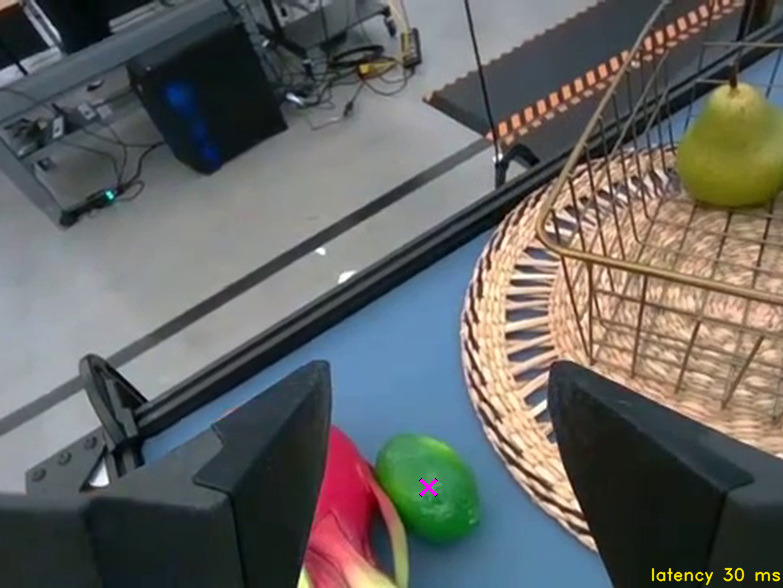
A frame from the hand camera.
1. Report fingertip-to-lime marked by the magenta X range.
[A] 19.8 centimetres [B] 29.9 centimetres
[A]
